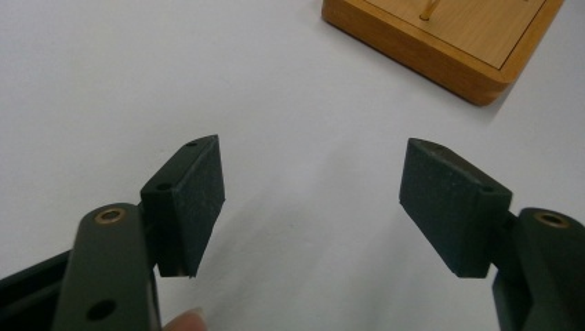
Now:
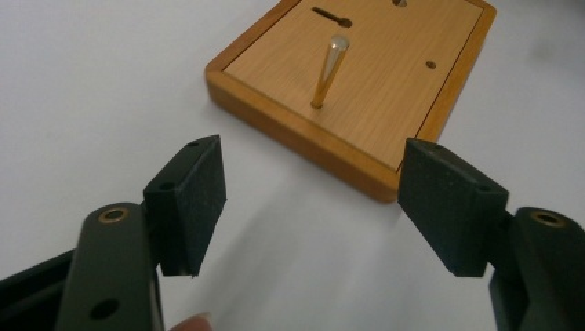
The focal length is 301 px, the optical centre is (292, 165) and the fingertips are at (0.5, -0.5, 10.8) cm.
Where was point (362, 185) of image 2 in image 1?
[462, 85]
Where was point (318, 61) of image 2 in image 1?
out of view
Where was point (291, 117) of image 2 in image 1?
[404, 24]
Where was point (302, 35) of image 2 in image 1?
out of view
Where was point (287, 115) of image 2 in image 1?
[400, 22]
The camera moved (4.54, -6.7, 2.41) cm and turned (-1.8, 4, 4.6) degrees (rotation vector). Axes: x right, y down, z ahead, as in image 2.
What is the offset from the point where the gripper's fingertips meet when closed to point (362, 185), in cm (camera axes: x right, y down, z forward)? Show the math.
Match in image 1: (462, 85)
Lens distortion: small
With the camera's turn undone = (462, 85) rotated by (1.8, -4, -4.6) degrees = (430, 66)
Disparity in y = 66 − 185 = -119 px
Pixels from centre = 66 − 165 = -99 px
Depth = (focal length × move down − pixels from centre × move ahead) / disparity = (301 × (-6.7) − (-99) × 2.41) / (-119) = (-2016.7 − (-238.59)) / (-119) = -1778.11 / (-119) = 14.9 cm
Right of the camera = (x − centre x) × depth / focal length = (362 − 292) × 14.9 / 301 = 3.5 cm
Down from the camera = (y − centre y) × depth / focal length = (185 − 165) × 14.9 / 301 = 1.0 cm
Offset = (right, down, depth) − fingertips = (3.5, 1.0, 14.9) − (0.5, -0.5, 10.8) = (3.0, 1.5, 4.1) cm
Would closing now pinch that exact spot? no
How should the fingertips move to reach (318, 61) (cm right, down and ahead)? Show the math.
Match in image 1: out of view, so can't triangulate
Estimated depth ≈ 16.7 cm
Right of the camera = (x − centre x) × depth / focal length = (318 − 292) × 16.7 / 301 = 1.4 cm
Down from the camera = (y − centre y) × depth / focal length = (61 − 165) × 16.7 / 301 = -5.8 cm
Offset = (right, down, depth) − fingertips = (1.4, -5.8, 16.7) − (0.5, -0.5, 10.8) = (0.9, -5.3, 5.9) cm
Would closing now pinch that exact spot? no
